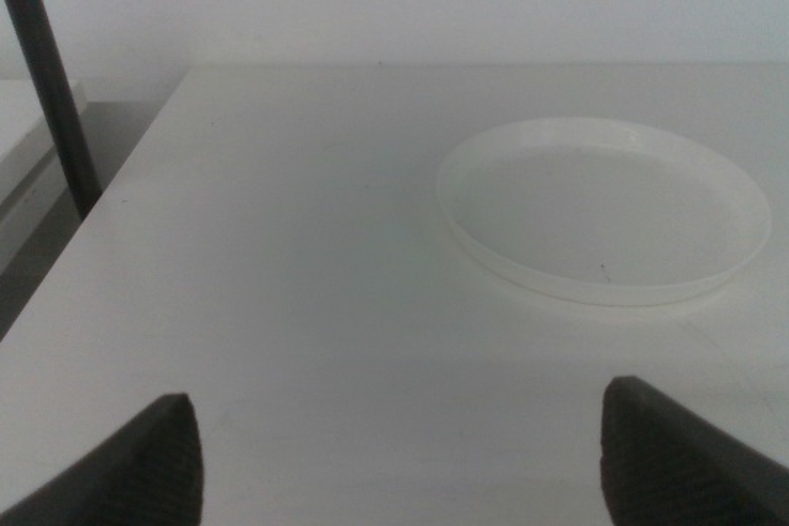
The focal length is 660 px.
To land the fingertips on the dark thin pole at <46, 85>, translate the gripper 20 cm left, 3 cm up and 29 cm forward.
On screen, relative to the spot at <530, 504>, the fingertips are higher.
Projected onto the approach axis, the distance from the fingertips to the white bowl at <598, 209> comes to 28 cm.
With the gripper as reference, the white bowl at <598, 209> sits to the right.
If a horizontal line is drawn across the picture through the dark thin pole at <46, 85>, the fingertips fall below it.
